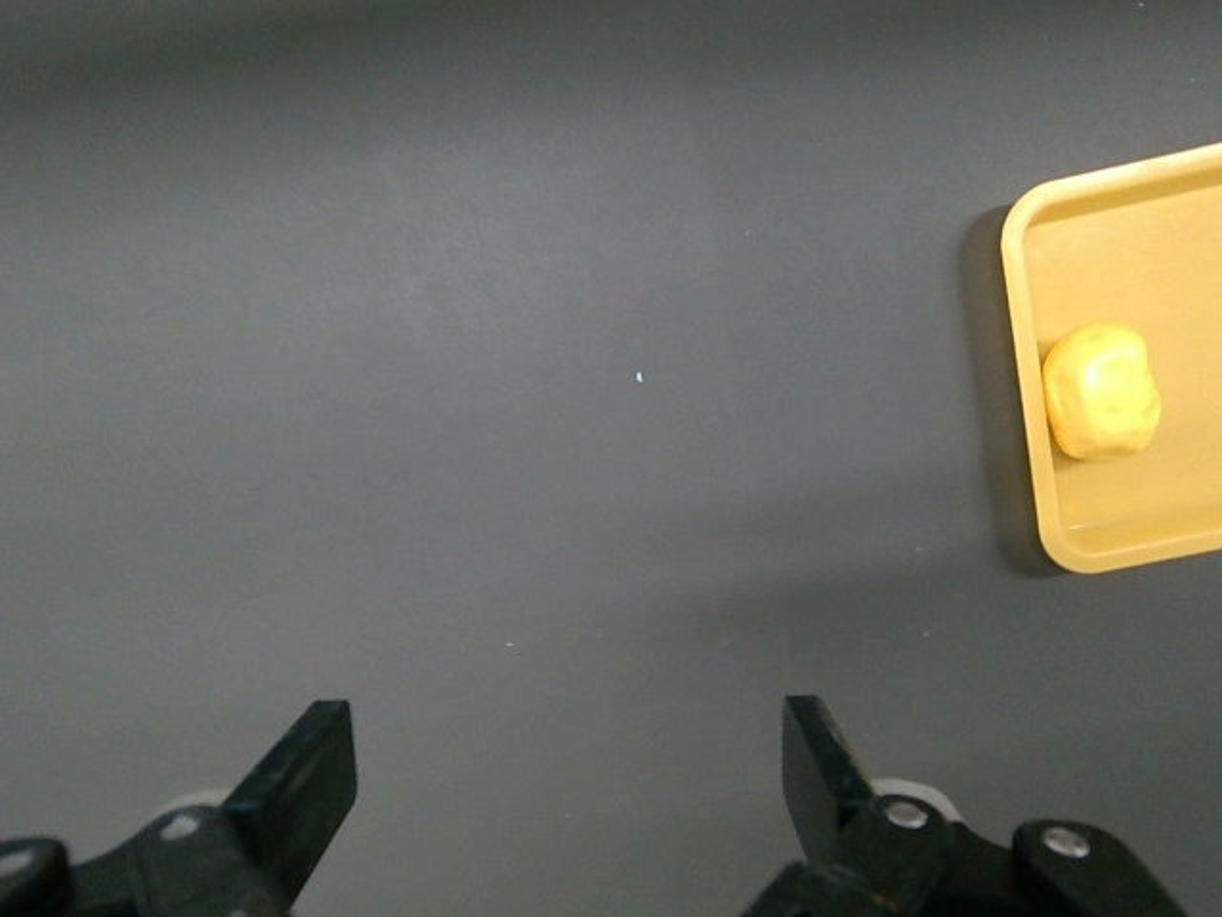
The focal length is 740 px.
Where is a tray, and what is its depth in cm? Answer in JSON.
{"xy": [1117, 243], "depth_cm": 49.4}
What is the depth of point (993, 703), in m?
0.545
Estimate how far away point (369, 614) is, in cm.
54.7
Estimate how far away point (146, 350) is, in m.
0.523
